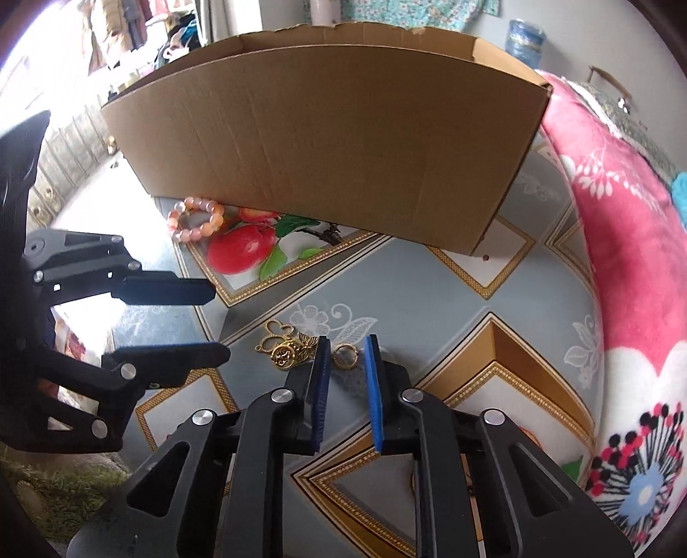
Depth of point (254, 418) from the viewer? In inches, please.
Estimated at 2.6 in.

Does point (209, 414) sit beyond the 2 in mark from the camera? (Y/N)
Y

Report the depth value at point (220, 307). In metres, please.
0.140 m.

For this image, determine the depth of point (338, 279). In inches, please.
5.8 in, roughly.

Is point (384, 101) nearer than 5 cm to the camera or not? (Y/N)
N

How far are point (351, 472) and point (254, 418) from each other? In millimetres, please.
About 63 mm apart.

